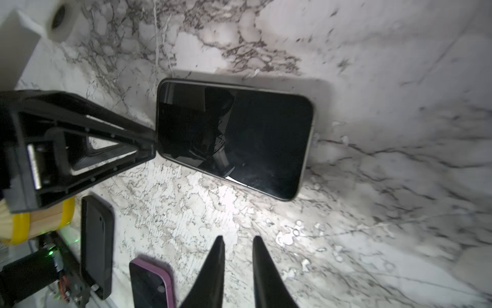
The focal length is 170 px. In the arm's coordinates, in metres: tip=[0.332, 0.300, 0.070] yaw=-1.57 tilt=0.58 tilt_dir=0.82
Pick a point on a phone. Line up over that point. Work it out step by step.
Phone: pixel (234, 132)
Where the gripper would land: (266, 206)
Offset right in the picture ≈ -0.022 m
Offset up in the picture ≈ 0.059 m
Picture right, in the arm's axes = (cos(yaw), sin(yaw)) = (cos(-1.57), sin(-1.57)) = (0.001, -1.000)
Picture up, in the arm's axes = (-sin(yaw), cos(yaw)) = (1.000, 0.001)
Move = offset right × picture right + offset up × picture up = -0.022 × (0.001, -1.000) + 0.059 × (1.000, 0.001) = (0.059, 0.022) m
New position = tip + move = (0.332, 0.300) + (0.059, 0.022) = (0.391, 0.322) m
Length of the move = √(0.059² + 0.022²) = 0.063 m
Lined up before moving (within 0.02 m)? 0.063 ≥ 0.02, so no
